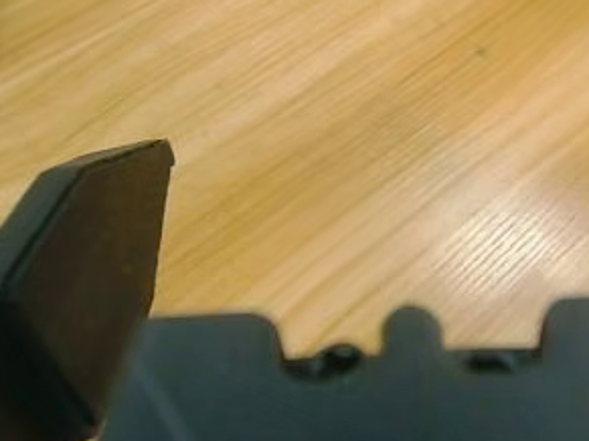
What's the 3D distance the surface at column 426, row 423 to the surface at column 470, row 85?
330 mm
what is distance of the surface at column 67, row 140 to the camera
336 mm
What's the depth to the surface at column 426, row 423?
48 mm
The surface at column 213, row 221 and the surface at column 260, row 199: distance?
26 mm
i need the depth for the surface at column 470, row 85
349 mm
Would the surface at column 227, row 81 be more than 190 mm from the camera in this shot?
yes
